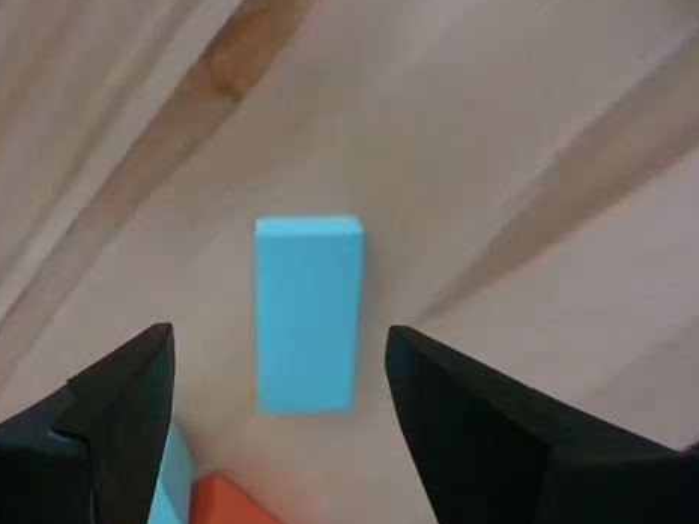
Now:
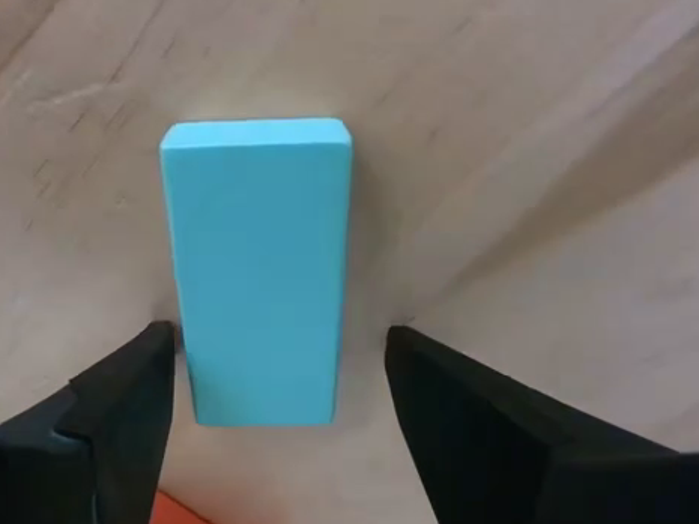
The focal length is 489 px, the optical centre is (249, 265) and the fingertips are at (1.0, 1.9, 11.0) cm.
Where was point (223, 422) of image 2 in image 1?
[274, 409]
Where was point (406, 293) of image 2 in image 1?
[400, 316]
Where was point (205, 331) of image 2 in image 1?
[270, 345]
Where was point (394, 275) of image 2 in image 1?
[392, 305]
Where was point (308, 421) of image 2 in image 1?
[332, 407]
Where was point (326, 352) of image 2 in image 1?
[345, 359]
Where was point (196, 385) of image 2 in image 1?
[260, 382]
